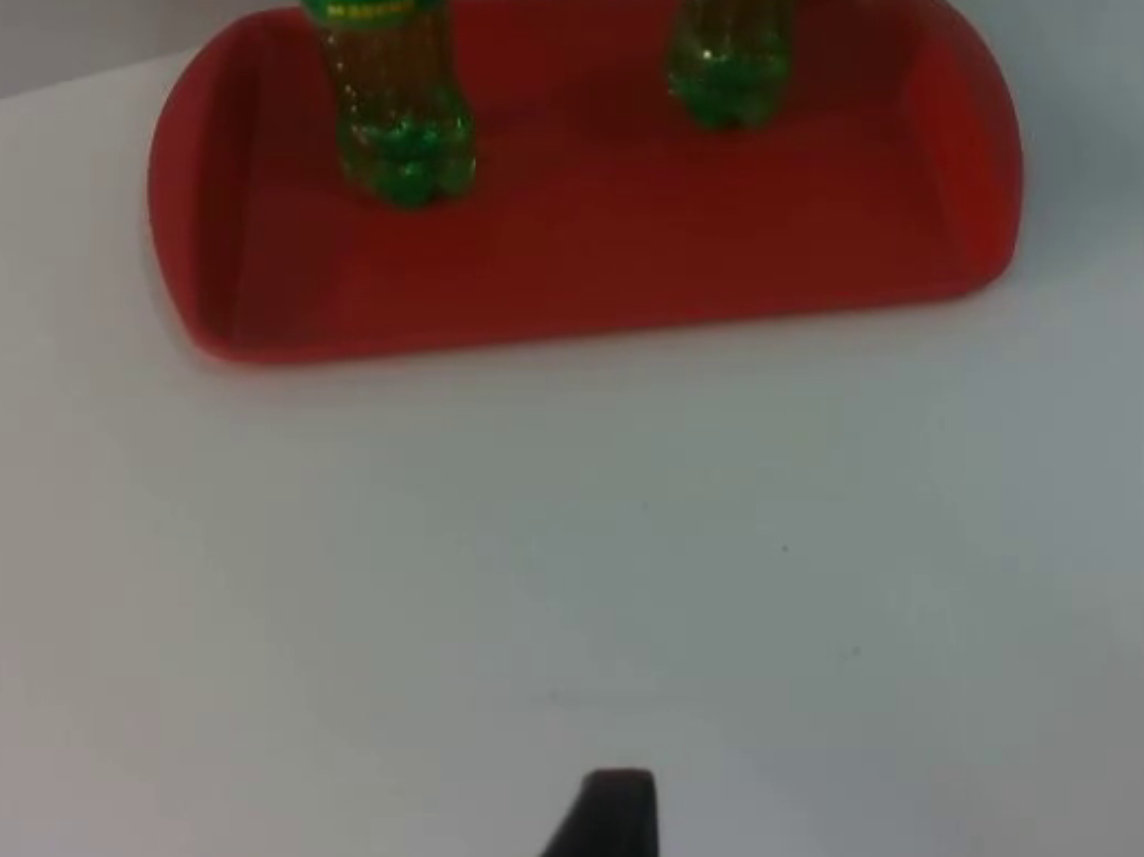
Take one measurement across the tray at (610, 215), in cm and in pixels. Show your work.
Actual span ≈ 38.0 cm
Opposite edges: (149, 199), (1013, 118)
Span in pixels = √((1013 - 149)² + (199 - 118)²) = 868 px
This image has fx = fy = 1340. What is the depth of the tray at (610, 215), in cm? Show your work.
Distance = focal length · actual span / span in pixels = 1340 · 38.0 / 868 = 58.7 cm
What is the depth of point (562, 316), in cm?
56.0
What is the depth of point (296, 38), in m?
0.688
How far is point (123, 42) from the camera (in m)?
0.683
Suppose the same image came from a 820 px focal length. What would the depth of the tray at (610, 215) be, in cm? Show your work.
Distance = focal length · actual span / span in pixels = 820 · 38.0 / 868 = 35.9 cm
